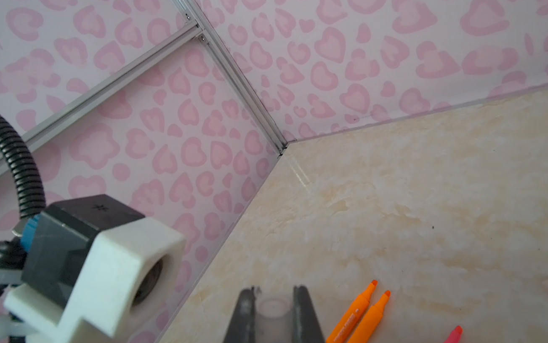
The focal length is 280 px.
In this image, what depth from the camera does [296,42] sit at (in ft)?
2.093

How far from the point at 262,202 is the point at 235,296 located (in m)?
0.221

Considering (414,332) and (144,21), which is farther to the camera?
(144,21)

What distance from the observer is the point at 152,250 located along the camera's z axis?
0.103 metres

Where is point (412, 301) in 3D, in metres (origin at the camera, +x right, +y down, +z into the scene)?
(0.156, 0.136, 0.337)

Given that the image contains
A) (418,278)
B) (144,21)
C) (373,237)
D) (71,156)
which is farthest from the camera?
(144,21)

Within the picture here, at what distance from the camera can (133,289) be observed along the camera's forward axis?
9.7 centimetres

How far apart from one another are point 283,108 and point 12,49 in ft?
1.933

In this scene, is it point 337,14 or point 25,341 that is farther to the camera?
point 337,14

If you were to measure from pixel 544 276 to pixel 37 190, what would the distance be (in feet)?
1.335

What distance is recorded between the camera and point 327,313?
0.389 metres

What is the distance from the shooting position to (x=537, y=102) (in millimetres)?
420

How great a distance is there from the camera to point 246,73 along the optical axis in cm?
78.1

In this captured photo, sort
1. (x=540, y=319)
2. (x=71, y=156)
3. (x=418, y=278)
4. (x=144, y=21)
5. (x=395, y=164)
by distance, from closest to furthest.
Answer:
(x=540, y=319)
(x=418, y=278)
(x=395, y=164)
(x=71, y=156)
(x=144, y=21)

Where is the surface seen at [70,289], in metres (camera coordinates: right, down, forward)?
(-0.071, 0.038, 0.101)

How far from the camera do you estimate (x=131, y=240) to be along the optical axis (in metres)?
0.103

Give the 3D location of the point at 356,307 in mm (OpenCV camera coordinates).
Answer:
(99, 152, 357)

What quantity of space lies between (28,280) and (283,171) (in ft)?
2.076

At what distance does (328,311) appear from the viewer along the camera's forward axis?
0.390m

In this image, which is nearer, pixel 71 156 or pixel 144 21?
pixel 71 156

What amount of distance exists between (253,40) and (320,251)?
502 millimetres

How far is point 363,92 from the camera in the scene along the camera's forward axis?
0.634m

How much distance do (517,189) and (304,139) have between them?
0.529 m
